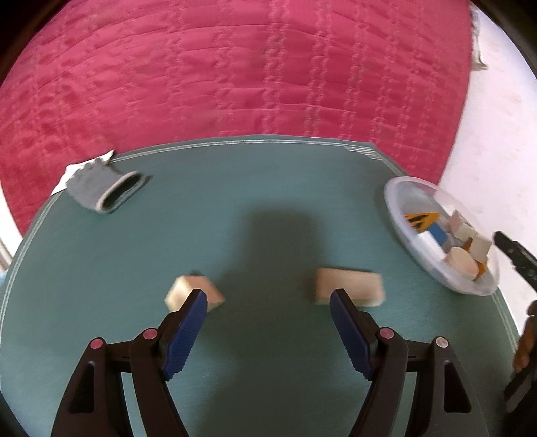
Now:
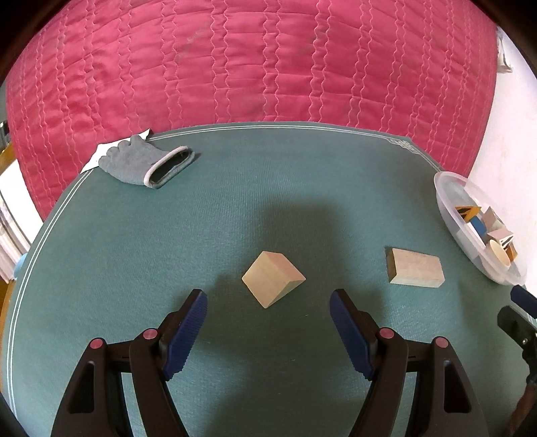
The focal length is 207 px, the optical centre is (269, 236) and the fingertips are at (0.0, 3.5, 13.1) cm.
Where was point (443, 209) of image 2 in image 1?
[393, 220]
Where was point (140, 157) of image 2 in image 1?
[98, 182]
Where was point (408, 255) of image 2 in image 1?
[336, 275]
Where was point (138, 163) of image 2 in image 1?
[95, 188]
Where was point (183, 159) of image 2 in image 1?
[134, 183]
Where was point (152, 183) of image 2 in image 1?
[104, 209]
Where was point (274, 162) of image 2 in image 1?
[223, 180]
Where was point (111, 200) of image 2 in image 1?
[74, 224]
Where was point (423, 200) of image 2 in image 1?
[376, 210]
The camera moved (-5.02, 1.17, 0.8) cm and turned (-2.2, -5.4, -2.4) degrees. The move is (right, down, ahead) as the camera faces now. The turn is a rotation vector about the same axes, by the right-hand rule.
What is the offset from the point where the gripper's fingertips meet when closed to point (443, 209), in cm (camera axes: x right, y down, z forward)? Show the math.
Same point in image 1: (393, 220)
Lens distortion: too large to triangulate
Estimated depth ≈ 19.0 cm
Right of the camera ≈ 21.6 cm
Down from the camera ≈ -3.3 cm
From the fingertips = (right, down, depth) - fingertips = (21.6, -3.3, 19.0) - (0.0, 3.5, 13.1) = (21.6, -6.8, 5.9) cm
If I closed now, would that point be between the fingertips? no
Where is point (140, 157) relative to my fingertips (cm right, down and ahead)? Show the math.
Same point in image 1: (98, 182)
Lens distortion: too large to triangulate
Estimated depth ≈ 24.6 cm
Right of the camera ≈ -19.1 cm
Down from the camera ≈ -11.6 cm
From the fingertips = (right, down, depth) - fingertips = (-19.1, -11.6, 24.6) - (0.0, 3.5, 13.1) = (-19.1, -15.1, 11.5) cm
If I closed now, would that point be between the fingertips? no
